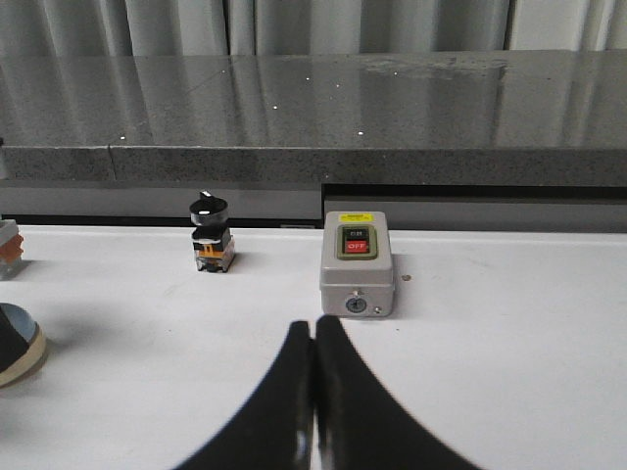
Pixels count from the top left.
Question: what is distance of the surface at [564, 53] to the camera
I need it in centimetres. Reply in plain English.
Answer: The camera is 95.6 cm from the surface at [564, 53].

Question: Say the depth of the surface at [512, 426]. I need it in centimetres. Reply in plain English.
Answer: 30.2 cm from the camera.

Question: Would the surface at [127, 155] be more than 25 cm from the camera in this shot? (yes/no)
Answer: yes

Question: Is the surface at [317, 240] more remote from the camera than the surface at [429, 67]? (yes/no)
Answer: no

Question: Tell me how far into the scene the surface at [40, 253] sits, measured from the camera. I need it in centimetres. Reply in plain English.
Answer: The surface at [40, 253] sits about 51.0 cm away.

